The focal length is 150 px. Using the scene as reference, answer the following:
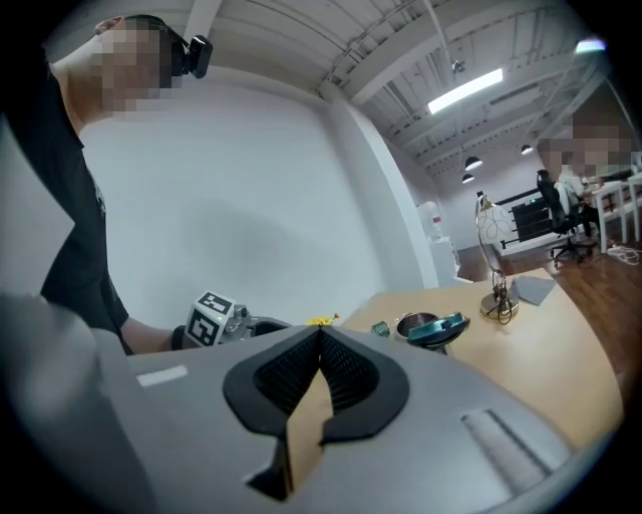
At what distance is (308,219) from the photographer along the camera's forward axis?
0.82 meters

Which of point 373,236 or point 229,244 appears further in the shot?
point 373,236

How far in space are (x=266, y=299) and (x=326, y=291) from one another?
0.32 metres

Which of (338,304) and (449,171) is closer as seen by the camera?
(338,304)

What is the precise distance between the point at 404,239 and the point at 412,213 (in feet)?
1.25

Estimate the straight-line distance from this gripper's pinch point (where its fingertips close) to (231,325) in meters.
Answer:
0.18

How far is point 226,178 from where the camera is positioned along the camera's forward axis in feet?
1.91

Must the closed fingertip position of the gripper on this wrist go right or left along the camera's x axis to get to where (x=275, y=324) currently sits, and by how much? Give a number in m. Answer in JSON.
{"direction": "left", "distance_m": 0.085}

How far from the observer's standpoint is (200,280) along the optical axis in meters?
0.45

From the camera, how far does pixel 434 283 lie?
128.2cm

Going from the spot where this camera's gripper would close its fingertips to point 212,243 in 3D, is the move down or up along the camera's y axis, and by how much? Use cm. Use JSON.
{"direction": "up", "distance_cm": 9.5}

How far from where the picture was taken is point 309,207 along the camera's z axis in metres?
0.85

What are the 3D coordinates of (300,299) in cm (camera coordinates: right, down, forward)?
(-10.3, 21.1, 68.5)

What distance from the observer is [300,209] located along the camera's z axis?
0.80 meters

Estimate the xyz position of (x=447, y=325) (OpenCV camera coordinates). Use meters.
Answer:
(0.146, 0.083, 0.137)

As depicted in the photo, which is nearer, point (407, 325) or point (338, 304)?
point (407, 325)

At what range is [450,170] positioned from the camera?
13.406 ft

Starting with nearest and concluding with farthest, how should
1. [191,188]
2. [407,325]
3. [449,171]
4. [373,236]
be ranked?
1. [407,325]
2. [191,188]
3. [373,236]
4. [449,171]

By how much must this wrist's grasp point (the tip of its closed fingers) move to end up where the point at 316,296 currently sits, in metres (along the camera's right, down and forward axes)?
(-0.024, 0.159, 0.636)

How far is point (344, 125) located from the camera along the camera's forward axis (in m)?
1.16

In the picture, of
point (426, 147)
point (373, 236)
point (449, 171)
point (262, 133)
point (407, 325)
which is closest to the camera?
point (407, 325)

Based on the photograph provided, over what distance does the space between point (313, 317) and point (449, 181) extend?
21.561 ft

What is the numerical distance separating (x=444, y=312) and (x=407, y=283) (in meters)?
0.65

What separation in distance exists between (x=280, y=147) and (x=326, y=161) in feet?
1.26

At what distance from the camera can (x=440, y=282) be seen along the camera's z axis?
1.47 metres

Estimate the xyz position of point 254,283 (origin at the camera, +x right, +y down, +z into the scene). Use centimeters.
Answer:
(-27.6, 11.8, 57.6)

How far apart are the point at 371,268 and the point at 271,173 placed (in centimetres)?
90.3
